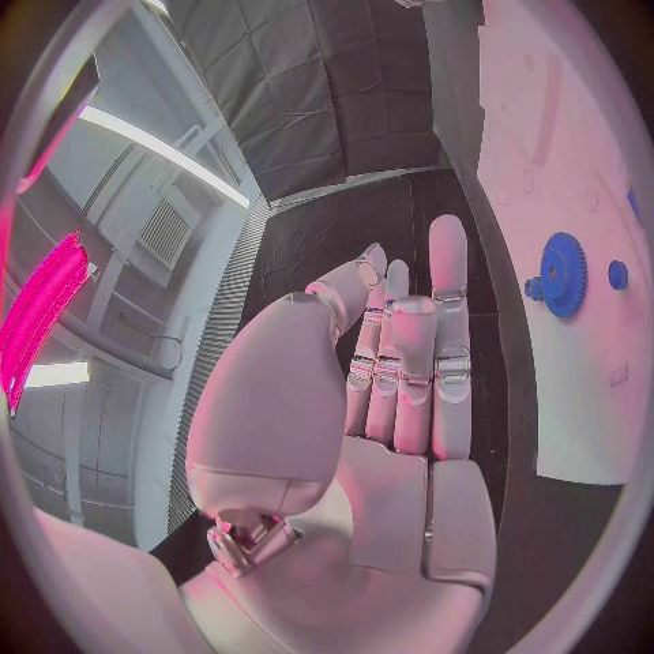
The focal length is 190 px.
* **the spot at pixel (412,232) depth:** 81.2 cm
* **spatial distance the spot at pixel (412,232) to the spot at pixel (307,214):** 67.8 cm
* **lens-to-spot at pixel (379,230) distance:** 88.1 cm
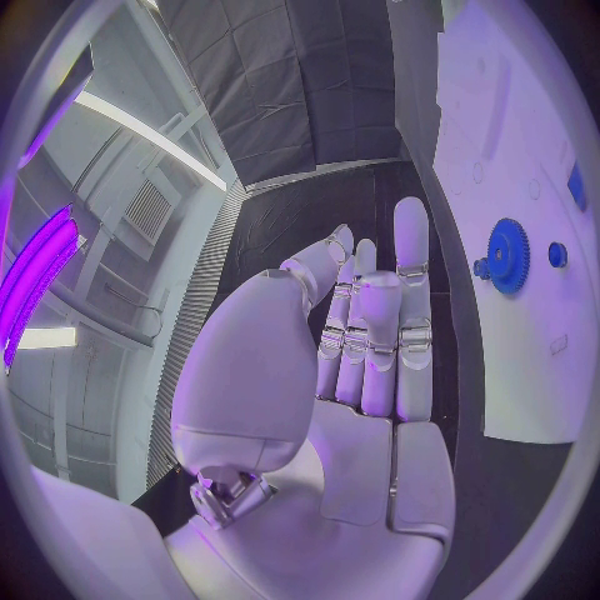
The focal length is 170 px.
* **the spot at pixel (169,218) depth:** 163.5 cm
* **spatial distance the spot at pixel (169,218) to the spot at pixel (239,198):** 113.8 cm
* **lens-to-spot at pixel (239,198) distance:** 136.0 cm
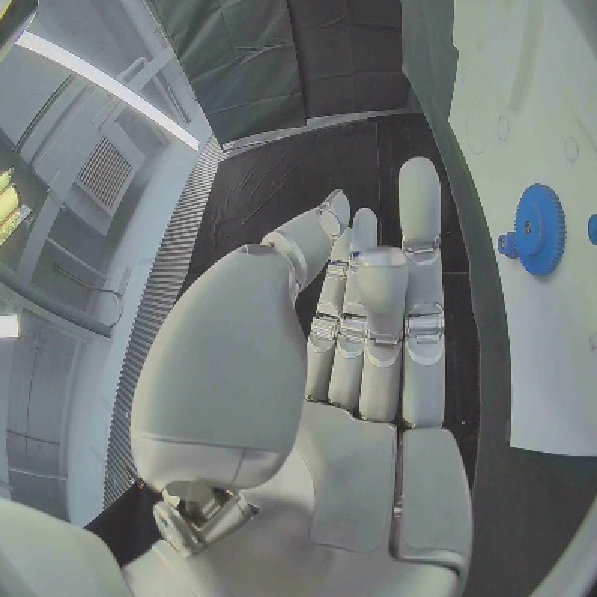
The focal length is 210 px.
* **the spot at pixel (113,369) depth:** 100.3 cm
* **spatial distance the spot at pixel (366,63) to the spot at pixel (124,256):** 209.3 cm
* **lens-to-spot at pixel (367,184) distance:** 82.8 cm
